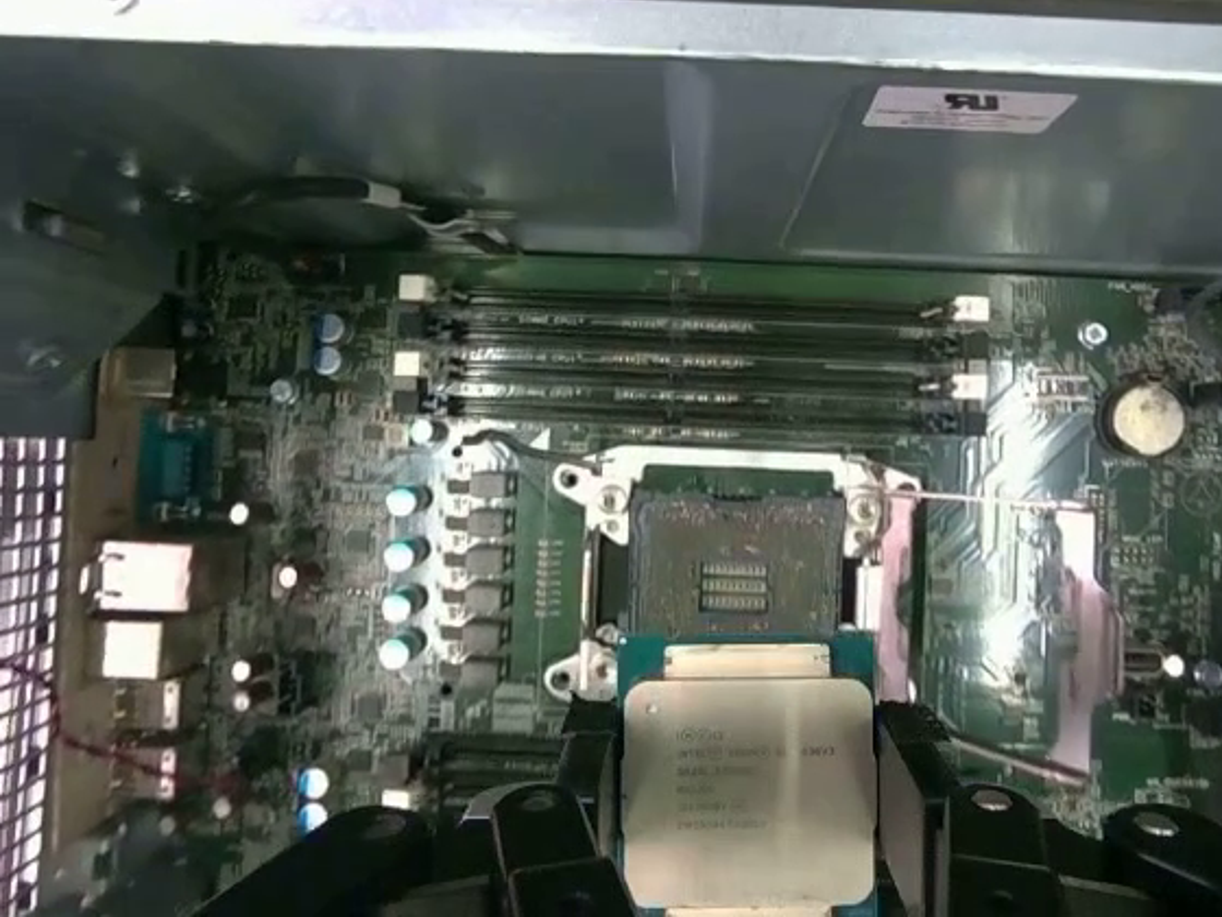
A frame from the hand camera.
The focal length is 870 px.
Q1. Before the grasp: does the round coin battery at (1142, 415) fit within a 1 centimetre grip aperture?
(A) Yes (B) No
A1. (B) No

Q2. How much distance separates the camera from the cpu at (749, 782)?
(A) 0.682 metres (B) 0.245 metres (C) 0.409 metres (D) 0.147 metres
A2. (D) 0.147 metres

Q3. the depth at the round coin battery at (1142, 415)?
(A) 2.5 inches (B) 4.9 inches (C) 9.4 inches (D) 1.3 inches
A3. (C) 9.4 inches

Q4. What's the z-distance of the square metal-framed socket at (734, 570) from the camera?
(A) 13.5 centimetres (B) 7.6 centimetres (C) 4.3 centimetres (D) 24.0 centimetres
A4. (D) 24.0 centimetres

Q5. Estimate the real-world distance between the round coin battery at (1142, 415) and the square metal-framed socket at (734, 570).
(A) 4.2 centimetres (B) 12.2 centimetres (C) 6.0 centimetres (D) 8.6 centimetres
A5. (B) 12.2 centimetres

